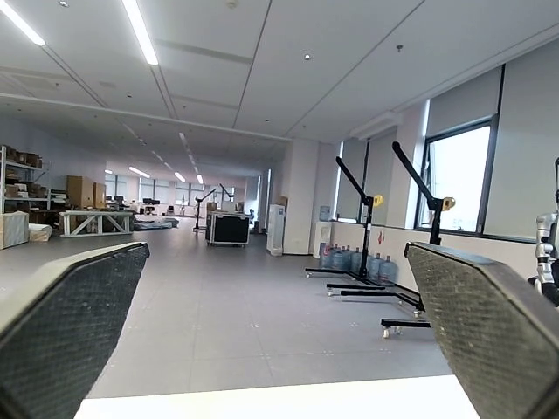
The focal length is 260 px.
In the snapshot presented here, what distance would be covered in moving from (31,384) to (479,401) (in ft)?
0.332

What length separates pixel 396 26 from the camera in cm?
248.0

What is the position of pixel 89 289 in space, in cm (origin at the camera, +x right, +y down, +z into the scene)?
(-4.9, 1.6, 6.9)

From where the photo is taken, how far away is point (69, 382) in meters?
0.065

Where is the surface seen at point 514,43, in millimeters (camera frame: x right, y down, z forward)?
(2209, -1750, 2452)

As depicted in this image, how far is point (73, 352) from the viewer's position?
65mm

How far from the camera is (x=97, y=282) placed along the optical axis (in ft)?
0.234

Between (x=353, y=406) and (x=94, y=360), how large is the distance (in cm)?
45.5

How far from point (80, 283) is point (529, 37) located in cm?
372.7

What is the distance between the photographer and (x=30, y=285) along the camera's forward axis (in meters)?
0.061

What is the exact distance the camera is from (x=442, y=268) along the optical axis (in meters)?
0.076

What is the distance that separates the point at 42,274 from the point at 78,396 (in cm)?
3.3

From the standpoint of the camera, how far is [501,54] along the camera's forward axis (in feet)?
8.723

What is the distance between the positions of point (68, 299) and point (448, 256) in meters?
0.098

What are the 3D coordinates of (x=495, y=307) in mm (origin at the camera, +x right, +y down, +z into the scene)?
(47, 17, 58)

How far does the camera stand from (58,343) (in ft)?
0.201

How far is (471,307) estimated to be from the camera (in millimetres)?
66
